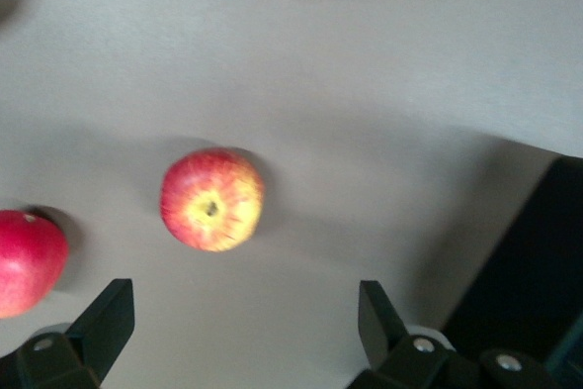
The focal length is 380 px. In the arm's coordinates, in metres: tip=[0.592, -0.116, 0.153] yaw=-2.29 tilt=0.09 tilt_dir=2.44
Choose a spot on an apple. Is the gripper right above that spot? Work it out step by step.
Apple: pixel (210, 200)
Spot straight below the gripper: (254, 220)
Error right in the picture ≈ -0.029 m
Error up in the picture ≈ 0.016 m
Picture right, in the arm's axes = (cos(yaw), sin(yaw)) = (cos(-2.29), sin(-2.29)) = (-0.659, -0.752)
Picture up, in the arm's axes = (-sin(yaw), cos(yaw)) = (0.752, -0.659)
Move = error right · picture right + error up · picture up = -0.029 · (-0.659, -0.752) + 0.016 · (0.752, -0.659) = (0.031, 0.011) m
New position = tip + move = (0.592, -0.116) + (0.031, 0.011) = (0.623, -0.105) m
Distance to move = √(0.031² + 0.011²) = 0.033 m
Lined up (within 0.02 m)? 0.033 ≥ 0.02, so no
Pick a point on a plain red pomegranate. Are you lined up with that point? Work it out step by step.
Plain red pomegranate: pixel (6, 260)
Spot straight below the gripper: (254, 220)
Error right in the picture ≈ -0.178 m
Error up in the picture ≈ -0.027 m
Picture right, in the arm's axes = (cos(yaw), sin(yaw)) = (cos(-2.29), sin(-2.29)) = (-0.659, -0.752)
Picture up, in the arm's axes = (-sin(yaw), cos(yaw)) = (0.752, -0.659)
Move = error right · picture right + error up · picture up = -0.178 · (-0.659, -0.752) + (-0.027) · (0.752, -0.659) = (0.097, 0.152) m
New position = tip + move = (0.592, -0.116) + (0.097, 0.152) = (0.689, 0.036) m
Distance to move = √(0.097² + 0.152²) = 0.180 m
Lined up (within 0.02 m)? 0.180 ≥ 0.02, so no
